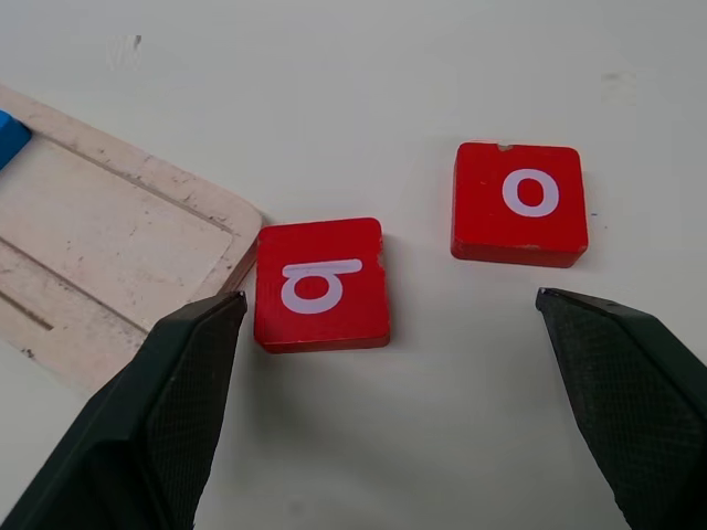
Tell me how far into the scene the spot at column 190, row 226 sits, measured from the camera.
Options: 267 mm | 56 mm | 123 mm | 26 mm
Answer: 123 mm
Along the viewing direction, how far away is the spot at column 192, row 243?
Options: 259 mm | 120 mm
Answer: 120 mm
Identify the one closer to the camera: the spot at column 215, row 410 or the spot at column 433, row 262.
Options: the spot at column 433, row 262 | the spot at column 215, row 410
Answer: the spot at column 215, row 410
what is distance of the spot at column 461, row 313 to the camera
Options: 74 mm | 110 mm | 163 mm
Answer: 110 mm
